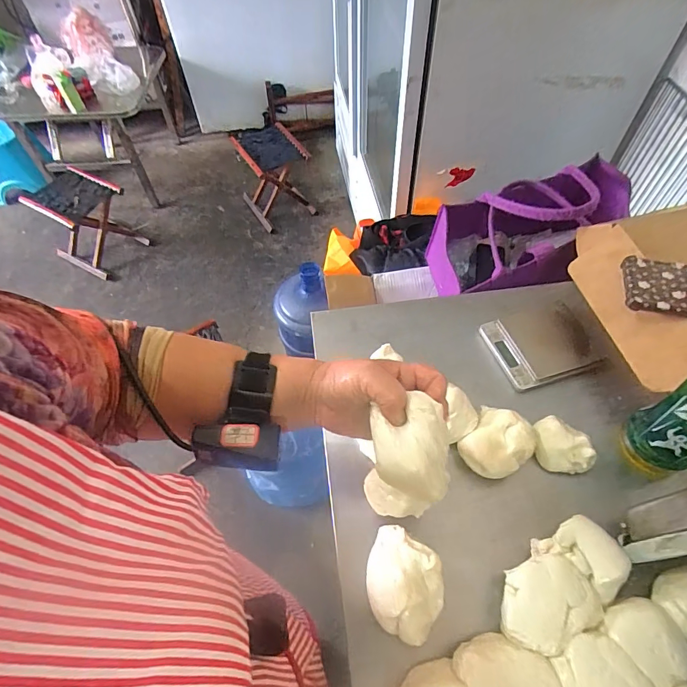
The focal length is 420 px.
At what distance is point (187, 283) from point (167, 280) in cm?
9.6

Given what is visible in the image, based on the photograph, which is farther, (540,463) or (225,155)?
(225,155)

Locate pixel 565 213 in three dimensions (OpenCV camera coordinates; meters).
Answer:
(0.323, -0.189, 0.605)

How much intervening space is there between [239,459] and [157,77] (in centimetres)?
216.2

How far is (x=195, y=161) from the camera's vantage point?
211.3cm

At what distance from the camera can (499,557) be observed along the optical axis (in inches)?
16.59

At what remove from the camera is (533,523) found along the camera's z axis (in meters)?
0.445

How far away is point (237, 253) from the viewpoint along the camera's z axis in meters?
1.774

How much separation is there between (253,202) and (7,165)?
3.601ft

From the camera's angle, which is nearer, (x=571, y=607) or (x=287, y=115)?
(x=571, y=607)

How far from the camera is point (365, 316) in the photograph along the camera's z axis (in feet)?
1.962

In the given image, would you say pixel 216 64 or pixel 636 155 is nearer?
pixel 636 155

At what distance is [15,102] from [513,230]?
197.7 cm

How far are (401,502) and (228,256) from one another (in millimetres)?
1571

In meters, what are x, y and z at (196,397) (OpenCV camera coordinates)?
(-0.121, 0.044, 0.342)

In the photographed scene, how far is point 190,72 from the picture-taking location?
1.908 metres

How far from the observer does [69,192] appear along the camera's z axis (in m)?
1.568

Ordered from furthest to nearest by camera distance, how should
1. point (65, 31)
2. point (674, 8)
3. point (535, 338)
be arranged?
1. point (65, 31)
2. point (674, 8)
3. point (535, 338)

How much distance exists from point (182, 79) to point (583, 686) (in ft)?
7.823

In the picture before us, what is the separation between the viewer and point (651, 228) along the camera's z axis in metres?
0.608

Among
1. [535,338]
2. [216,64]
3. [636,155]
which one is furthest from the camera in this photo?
[216,64]

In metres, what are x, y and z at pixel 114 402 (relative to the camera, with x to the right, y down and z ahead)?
(-0.169, 0.044, 0.306)

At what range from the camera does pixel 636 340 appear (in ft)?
1.591
